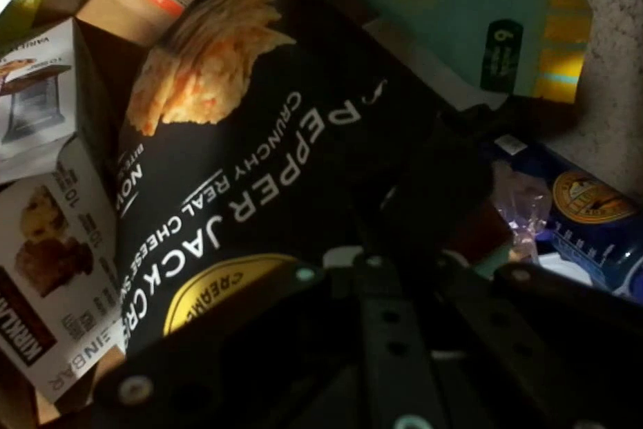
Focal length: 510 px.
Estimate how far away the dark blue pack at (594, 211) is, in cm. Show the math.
Actual span ≈ 9.4 cm
Edges: (569, 260), (608, 185)
Span in pixels = √((608 - 569)² + (260 - 185)²) = 85 px
Depth = focal length · actual span / span in pixels = 510 · 9.4 / 85 = 56.4 cm
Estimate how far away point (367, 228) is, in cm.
14.7
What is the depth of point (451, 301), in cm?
10.4
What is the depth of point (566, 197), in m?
0.574
